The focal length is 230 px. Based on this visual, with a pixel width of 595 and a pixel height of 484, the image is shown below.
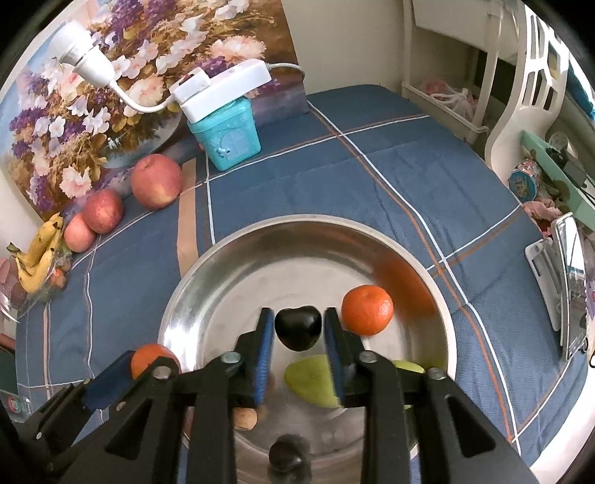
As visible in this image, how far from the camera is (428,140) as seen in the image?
0.887ft

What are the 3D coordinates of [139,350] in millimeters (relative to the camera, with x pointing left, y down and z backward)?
(107, 65, -118)

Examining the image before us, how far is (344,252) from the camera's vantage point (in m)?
0.20

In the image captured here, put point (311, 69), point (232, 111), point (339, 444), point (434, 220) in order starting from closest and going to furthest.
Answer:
point (339, 444) < point (434, 220) < point (232, 111) < point (311, 69)

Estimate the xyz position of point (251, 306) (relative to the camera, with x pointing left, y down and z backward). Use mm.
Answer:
(40, 46, -199)

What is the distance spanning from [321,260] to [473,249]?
0.16m

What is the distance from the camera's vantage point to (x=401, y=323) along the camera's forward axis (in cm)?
16.6

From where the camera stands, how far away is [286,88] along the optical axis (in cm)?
29.6

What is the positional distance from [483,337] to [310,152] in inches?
11.56

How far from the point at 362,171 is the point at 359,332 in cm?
18.7

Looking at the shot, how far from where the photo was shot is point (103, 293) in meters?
0.23

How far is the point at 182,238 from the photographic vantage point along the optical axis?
241 mm

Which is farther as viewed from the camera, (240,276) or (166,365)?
(240,276)

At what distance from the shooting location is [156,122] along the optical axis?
263 mm

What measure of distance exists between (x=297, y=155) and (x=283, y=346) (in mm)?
232

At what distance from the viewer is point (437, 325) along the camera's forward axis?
0.457 feet

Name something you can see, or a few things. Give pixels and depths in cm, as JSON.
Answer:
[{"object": "small black fruit", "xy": [298, 328], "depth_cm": 11.6}, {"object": "brown nut", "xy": [245, 418], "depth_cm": 13.7}, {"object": "bowl", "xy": [231, 257], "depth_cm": 20.0}, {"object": "tangerine", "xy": [367, 310], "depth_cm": 15.2}]

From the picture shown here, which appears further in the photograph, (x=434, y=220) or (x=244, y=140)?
(x=244, y=140)
